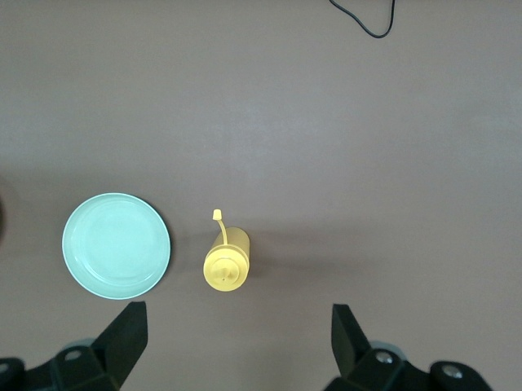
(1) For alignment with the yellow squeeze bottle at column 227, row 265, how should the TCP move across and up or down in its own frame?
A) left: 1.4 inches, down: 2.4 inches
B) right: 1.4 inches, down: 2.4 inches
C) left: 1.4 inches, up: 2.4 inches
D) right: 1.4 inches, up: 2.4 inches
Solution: A)
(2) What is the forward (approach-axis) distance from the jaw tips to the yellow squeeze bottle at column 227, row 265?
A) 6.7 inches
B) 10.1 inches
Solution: B)
